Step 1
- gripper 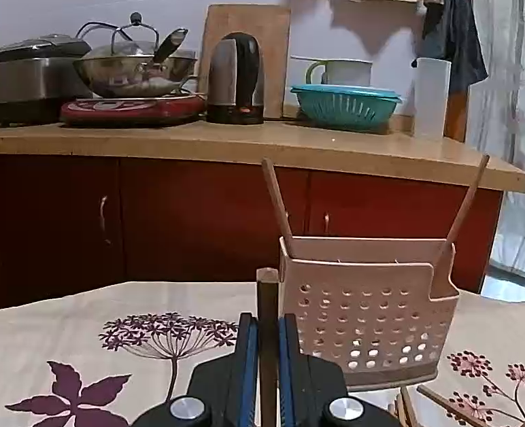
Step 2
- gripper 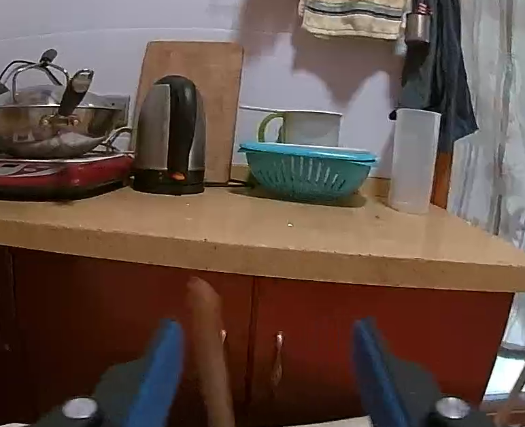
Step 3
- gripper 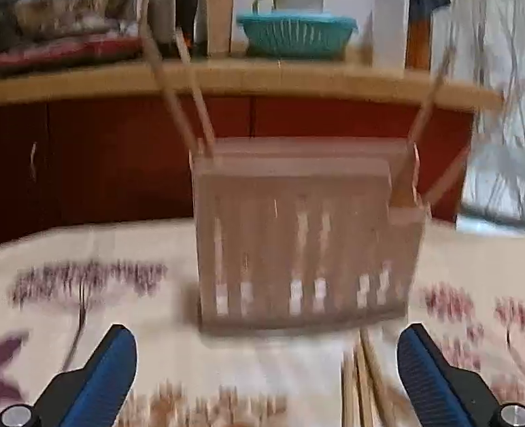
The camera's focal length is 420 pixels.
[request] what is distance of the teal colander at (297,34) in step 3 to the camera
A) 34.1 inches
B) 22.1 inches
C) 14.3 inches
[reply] A) 34.1 inches
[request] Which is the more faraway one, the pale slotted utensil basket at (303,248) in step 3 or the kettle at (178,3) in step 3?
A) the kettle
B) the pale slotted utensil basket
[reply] A) the kettle
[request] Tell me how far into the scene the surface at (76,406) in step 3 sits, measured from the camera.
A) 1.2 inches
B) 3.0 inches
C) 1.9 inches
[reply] B) 3.0 inches
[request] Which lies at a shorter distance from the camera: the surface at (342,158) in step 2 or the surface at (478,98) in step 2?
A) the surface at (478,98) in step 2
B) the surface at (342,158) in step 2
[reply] B) the surface at (342,158) in step 2
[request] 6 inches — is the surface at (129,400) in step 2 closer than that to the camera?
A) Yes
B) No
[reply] A) Yes
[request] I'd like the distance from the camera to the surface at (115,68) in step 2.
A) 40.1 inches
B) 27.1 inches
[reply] A) 40.1 inches
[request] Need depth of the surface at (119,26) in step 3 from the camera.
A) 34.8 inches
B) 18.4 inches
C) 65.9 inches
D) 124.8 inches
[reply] A) 34.8 inches
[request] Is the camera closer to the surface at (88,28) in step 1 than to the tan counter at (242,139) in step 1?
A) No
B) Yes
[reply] A) No
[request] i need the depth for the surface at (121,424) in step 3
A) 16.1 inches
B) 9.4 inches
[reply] B) 9.4 inches
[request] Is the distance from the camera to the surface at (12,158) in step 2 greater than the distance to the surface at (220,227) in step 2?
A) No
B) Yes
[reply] B) Yes
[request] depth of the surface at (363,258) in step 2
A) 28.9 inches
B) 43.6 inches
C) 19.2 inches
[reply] C) 19.2 inches
